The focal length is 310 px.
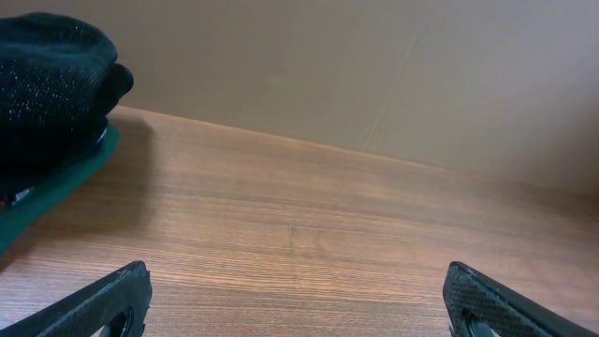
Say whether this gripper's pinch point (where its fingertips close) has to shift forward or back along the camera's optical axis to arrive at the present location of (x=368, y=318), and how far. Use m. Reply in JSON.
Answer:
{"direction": "forward", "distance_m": 0.206}

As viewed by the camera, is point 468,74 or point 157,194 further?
point 468,74

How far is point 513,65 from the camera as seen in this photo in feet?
1.94

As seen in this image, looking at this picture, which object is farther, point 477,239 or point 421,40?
point 421,40

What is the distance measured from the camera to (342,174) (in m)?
0.56

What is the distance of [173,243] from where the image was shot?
12.53 inches

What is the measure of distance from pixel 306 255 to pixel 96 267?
8.23 inches

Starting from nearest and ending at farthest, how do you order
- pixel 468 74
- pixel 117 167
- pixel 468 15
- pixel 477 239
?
pixel 117 167, pixel 477 239, pixel 468 15, pixel 468 74

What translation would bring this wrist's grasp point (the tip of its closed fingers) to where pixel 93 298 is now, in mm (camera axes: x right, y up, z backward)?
(-47, 4, 26)

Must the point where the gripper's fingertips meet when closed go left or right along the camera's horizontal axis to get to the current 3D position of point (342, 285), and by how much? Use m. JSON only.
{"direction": "right", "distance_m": 0.047}

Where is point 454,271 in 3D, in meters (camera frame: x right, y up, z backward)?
(0.046, -0.031, -0.090)

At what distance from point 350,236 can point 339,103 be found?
0.30 m

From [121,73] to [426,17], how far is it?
49.7 centimetres

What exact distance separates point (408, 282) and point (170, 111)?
1.648 ft

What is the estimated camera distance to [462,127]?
66.1 centimetres

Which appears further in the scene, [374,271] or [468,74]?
[468,74]

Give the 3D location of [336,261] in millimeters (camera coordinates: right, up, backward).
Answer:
(43, -109, -358)

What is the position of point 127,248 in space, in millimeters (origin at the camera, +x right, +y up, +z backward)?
(-171, -79, -299)

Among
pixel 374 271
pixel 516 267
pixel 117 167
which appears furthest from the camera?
pixel 516 267

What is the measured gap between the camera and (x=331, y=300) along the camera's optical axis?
1.013ft

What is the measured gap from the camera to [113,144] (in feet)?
1.41

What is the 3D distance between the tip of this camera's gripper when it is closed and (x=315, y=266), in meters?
0.26

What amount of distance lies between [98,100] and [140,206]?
124 mm

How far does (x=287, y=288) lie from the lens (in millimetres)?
307

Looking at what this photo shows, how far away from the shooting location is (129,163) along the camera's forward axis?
419 millimetres

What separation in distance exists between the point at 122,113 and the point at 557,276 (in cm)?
75.3

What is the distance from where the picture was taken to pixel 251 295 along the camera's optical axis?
290 mm
